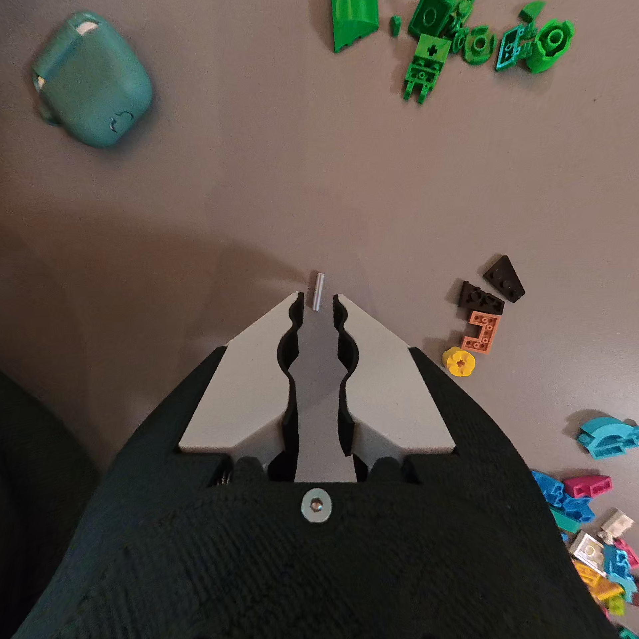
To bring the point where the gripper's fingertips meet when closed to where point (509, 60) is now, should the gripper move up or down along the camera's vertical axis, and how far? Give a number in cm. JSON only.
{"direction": "up", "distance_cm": 11.7}

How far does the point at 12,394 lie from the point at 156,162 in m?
0.203

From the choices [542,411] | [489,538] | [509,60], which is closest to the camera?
[489,538]

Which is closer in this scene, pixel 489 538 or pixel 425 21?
pixel 489 538

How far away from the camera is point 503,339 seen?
164 millimetres

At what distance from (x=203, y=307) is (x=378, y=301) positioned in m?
0.117

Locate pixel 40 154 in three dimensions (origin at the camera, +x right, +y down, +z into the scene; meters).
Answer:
(-0.183, -0.108, 0.176)

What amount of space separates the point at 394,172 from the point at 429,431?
5.68 inches

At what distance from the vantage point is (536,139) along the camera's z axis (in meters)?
0.145

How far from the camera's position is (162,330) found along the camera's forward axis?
7.41 inches

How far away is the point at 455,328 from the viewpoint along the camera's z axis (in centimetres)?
16.7

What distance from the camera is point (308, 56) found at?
5.92 inches

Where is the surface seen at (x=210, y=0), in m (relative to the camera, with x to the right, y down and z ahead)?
(-0.061, -0.179, 0.151)

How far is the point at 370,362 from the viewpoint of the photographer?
3.50 inches

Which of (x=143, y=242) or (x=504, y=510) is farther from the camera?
(x=143, y=242)

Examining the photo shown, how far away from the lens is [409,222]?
0.159 meters

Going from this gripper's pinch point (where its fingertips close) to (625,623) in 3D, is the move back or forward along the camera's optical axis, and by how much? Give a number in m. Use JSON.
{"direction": "forward", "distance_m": 0.031}

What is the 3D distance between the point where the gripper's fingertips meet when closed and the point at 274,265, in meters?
0.040

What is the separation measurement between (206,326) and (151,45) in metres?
0.170

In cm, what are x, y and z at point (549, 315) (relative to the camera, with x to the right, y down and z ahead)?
(13.6, -0.2, 15.9)

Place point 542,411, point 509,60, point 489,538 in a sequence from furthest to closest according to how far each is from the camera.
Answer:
point 542,411 → point 509,60 → point 489,538

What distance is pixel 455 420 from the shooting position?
0.070 metres

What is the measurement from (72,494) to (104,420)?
59mm

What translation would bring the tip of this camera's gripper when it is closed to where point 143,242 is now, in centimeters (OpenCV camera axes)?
(-11.7, -3.8, 2.6)

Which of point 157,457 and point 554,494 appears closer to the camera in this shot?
point 157,457

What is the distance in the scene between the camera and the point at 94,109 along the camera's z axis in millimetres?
146

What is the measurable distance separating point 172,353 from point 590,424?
0.274 metres
